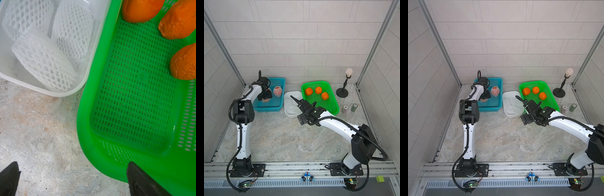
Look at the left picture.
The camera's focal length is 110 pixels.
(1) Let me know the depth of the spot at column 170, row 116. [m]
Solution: The depth is 0.300 m.
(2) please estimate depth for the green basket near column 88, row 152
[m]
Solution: About 0.135 m.
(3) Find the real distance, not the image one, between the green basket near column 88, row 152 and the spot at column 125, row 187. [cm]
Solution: ~17.2 cm
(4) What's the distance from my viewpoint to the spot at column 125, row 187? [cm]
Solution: That's 24.5 cm.
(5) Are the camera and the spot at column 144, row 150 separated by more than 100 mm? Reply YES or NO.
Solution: YES
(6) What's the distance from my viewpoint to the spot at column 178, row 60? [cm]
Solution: 28.0 cm.
